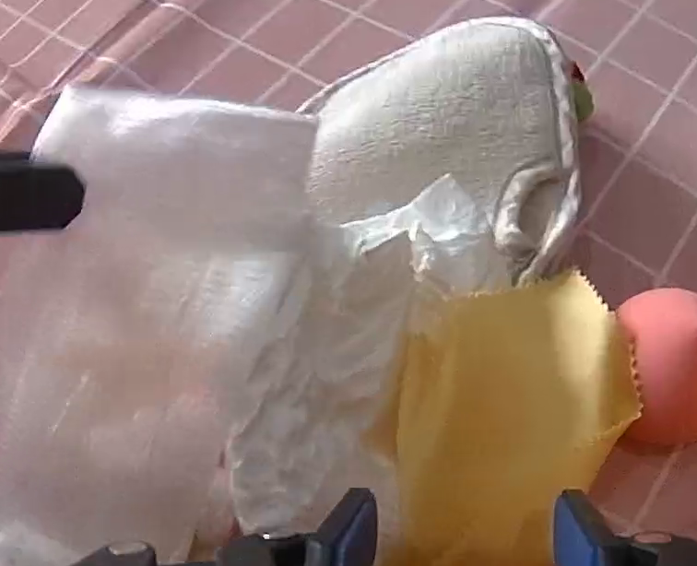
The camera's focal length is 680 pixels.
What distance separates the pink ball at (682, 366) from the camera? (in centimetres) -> Its depth is about 18.8 centimeters.
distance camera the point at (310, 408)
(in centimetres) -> It's 16.8 centimeters away.
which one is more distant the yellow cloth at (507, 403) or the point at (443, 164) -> The point at (443, 164) is further away.
